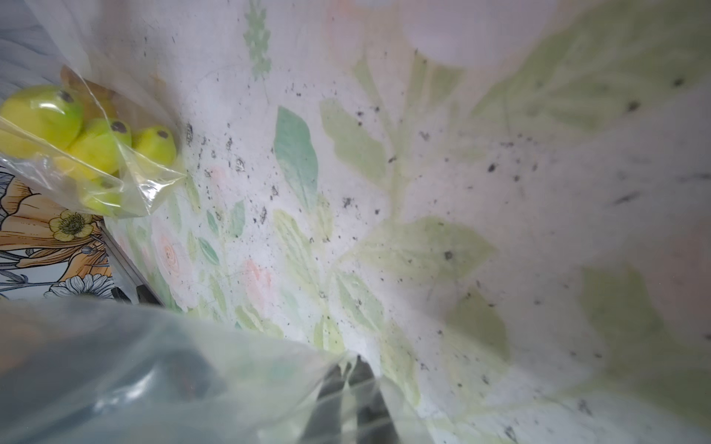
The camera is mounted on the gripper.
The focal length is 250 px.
the point at (624,264) or the point at (278,31) farther away = the point at (278,31)
the point at (308,46) depth from viewpoint = 5 inches
the point at (371,347) z distance from camera = 5 inches
more distant of the point at (511,226) / the point at (259,202) = the point at (259,202)
the point at (213,323) range from camera = 11 inches
the point at (213,323)–the point at (259,202) distance = 7 inches
